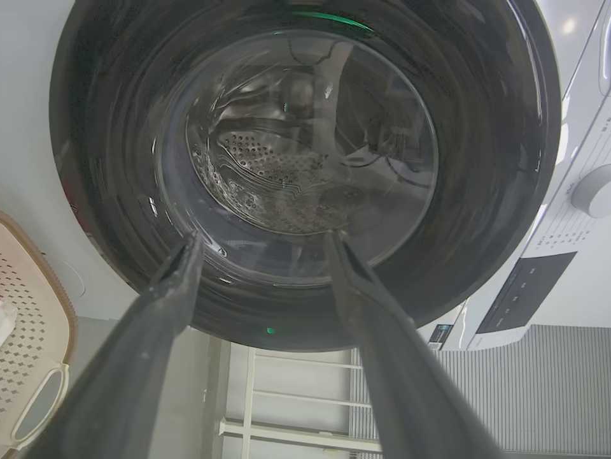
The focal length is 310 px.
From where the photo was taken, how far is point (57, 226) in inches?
16.46

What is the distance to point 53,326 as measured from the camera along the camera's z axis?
1.484ft

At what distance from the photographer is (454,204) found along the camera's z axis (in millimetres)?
339

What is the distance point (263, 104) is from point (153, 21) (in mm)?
139

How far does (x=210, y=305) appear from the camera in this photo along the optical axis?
41.8cm

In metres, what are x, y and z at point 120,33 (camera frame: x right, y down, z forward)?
(-0.165, -0.176, 0.253)

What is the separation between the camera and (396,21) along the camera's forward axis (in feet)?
0.824

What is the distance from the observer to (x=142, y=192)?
14.01 inches

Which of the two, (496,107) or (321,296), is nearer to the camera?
(496,107)

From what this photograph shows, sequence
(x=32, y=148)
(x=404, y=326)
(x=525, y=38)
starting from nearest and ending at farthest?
(x=404, y=326) < (x=525, y=38) < (x=32, y=148)

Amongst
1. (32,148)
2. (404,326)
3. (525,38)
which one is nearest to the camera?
(404,326)

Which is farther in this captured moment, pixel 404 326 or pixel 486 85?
pixel 486 85

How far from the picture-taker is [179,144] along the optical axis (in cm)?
35.8

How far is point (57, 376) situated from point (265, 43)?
0.556m

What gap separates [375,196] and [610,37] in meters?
0.251

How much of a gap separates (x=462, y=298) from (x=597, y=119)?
228mm

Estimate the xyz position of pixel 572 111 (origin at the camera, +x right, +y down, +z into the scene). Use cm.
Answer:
(26.1, -11.5, 31.7)

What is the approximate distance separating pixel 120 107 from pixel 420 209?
34.1 cm

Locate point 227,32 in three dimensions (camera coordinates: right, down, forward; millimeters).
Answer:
(-70, -178, 268)

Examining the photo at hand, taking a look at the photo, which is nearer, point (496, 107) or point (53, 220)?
point (496, 107)

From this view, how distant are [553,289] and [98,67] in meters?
0.642

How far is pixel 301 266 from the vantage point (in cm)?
44.8

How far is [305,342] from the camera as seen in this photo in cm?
44.3
